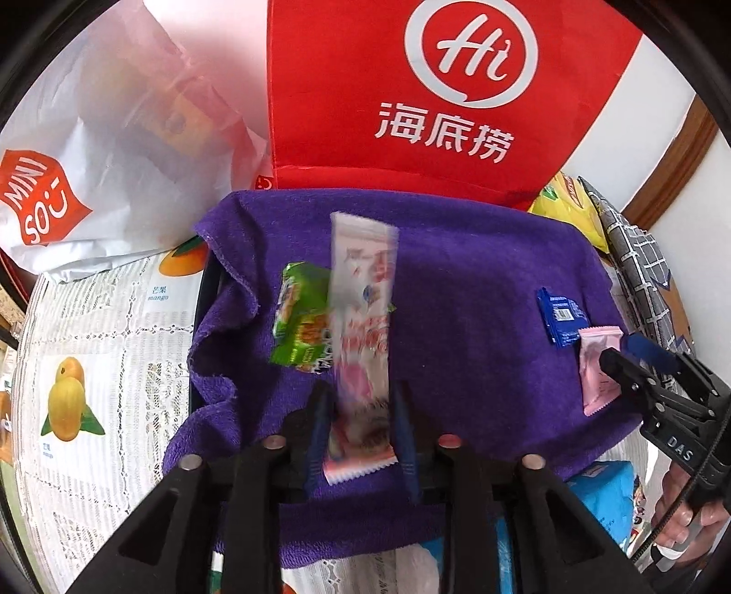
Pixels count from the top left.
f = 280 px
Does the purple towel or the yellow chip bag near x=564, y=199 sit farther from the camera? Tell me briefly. The yellow chip bag.
